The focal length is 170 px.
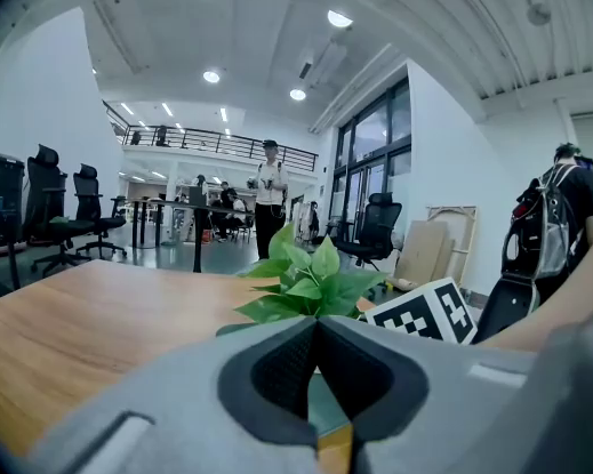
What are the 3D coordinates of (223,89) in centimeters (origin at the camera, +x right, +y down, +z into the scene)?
(-275.7, -521.4, 488.4)

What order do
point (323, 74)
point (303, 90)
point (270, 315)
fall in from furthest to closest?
point (303, 90), point (323, 74), point (270, 315)

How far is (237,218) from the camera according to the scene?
14.400 feet

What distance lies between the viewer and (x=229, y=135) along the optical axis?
5673 mm

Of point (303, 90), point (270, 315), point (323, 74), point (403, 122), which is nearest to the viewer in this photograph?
point (270, 315)

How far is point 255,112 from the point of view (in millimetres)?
5877

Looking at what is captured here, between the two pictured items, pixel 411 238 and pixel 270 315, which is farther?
pixel 411 238

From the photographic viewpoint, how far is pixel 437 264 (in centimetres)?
171.1

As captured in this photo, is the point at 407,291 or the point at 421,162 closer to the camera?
the point at 407,291

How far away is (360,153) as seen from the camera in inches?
177.20

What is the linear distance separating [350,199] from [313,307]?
16.810 ft

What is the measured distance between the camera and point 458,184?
1679 mm

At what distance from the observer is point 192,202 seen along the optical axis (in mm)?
1323

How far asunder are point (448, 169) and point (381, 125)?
274.1 cm

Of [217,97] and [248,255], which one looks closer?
[248,255]

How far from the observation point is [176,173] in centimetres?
503.3

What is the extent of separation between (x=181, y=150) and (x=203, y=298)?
21.301 feet

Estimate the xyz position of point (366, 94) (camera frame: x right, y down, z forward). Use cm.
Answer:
(179.5, -393.2, 364.5)

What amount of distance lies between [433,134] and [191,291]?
3.429 m

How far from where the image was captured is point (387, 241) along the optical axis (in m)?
1.718

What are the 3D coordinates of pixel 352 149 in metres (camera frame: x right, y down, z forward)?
(1.715, -2.795, 4.884)

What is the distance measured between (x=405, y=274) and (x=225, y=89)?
7655 mm

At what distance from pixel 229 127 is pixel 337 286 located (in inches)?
306.59
